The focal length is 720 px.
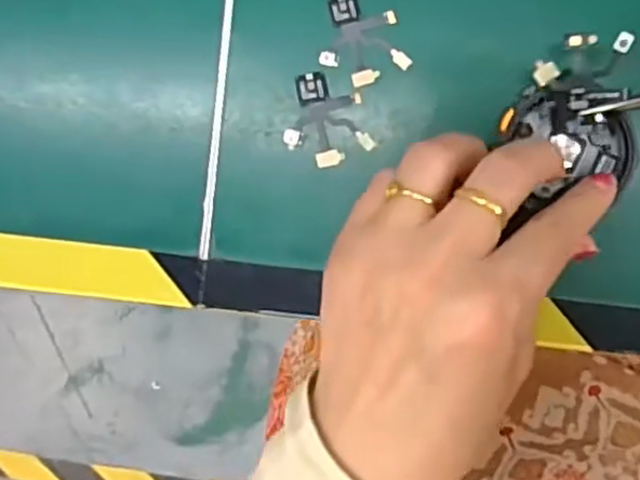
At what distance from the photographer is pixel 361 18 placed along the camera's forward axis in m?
0.264

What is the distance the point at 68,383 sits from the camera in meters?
1.178

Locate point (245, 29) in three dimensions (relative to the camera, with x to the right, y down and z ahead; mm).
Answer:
(-28, -80, 272)

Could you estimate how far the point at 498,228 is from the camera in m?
0.222

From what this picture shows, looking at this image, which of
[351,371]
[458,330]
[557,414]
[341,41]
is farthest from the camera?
[557,414]

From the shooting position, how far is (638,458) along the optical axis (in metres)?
0.354

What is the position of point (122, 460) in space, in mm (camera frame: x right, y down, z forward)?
(-280, 313, 1150)

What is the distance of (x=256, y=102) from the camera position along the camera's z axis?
0.903 feet

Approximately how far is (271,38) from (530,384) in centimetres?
24.3

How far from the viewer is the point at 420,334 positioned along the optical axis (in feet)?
0.710

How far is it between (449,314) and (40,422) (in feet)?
3.666

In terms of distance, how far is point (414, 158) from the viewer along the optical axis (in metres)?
0.228

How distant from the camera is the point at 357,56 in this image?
10.46 inches

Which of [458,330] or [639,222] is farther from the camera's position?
[639,222]

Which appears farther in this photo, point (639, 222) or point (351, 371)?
point (639, 222)

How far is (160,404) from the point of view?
1.131 metres

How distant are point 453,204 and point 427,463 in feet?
0.261

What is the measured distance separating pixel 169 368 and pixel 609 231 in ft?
3.060

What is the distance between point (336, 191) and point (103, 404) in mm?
976

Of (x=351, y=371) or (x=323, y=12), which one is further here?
(x=323, y=12)

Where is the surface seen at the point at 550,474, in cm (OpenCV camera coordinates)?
(11.4, 11.3, 35.8)

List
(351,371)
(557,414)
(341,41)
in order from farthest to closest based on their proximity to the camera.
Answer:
(557,414) > (341,41) > (351,371)

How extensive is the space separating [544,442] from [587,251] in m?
0.167
